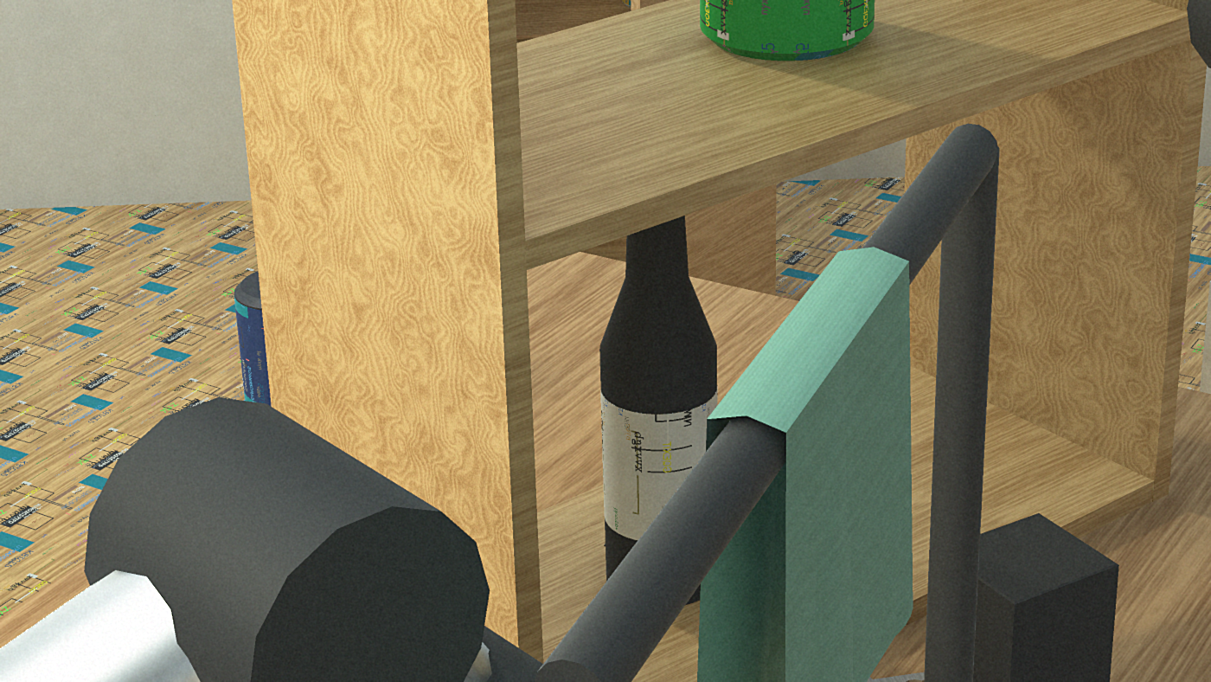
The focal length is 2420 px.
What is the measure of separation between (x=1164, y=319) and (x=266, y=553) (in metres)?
0.671

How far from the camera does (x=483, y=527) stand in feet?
3.556

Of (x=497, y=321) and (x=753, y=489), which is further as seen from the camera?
(x=497, y=321)

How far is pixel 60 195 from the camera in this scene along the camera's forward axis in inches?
153.34

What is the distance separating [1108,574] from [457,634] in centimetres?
40.1

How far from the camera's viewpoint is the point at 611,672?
2.021 ft

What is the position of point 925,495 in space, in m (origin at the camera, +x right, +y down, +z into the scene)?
(0.181, 0.087, 1.367)

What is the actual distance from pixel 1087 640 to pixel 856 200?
107.20 inches

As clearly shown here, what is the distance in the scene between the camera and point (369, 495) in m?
0.835

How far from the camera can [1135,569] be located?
1317mm

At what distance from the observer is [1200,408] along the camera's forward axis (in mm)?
1482

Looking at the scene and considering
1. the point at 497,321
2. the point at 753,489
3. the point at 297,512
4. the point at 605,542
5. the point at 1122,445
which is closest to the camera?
the point at 753,489

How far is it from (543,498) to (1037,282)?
313mm

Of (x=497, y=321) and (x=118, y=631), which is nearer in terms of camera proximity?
(x=118, y=631)

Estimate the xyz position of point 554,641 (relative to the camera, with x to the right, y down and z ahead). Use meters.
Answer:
(-0.026, 0.154, 1.242)

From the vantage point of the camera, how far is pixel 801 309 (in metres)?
0.792

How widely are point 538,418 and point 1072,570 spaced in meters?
0.442

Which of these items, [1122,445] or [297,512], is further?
[1122,445]

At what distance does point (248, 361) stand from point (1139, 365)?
501 millimetres

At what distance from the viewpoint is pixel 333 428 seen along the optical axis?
46.11 inches

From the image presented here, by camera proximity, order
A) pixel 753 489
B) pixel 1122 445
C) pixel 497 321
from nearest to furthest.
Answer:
pixel 753 489
pixel 497 321
pixel 1122 445

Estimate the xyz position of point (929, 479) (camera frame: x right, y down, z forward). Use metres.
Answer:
(0.185, 0.079, 1.384)

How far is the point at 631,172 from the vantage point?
107.8 centimetres
